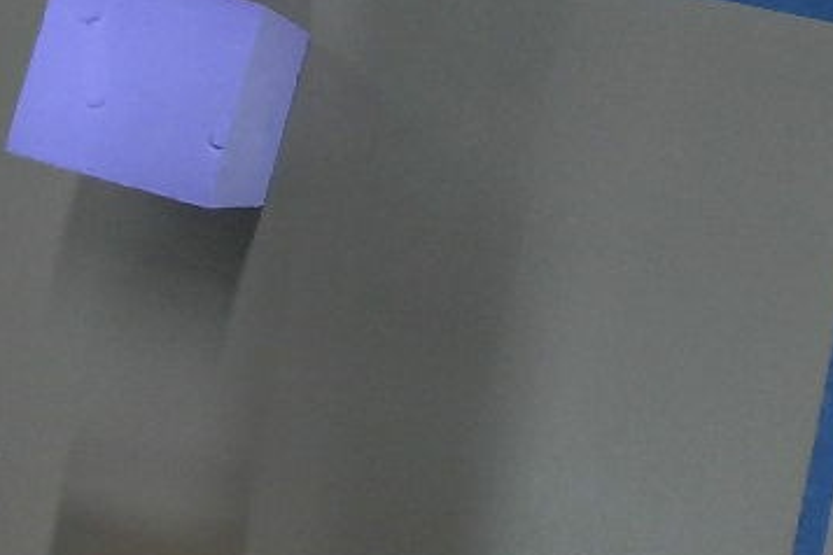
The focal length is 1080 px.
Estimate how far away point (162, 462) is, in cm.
36.2
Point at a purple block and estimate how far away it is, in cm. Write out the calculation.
Position in the image: (159, 82)
Endpoints: (35, 49), (284, 120)
Apparent span = √((284 − 35)² + (120 − 49)²) = 259 px
Real span ≈ 7.9 cm
Distance = focal length × real span / apparent span = 1080 × 7.9 / 259 = 32.9 cm
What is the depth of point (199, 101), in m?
0.307
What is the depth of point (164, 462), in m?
0.362
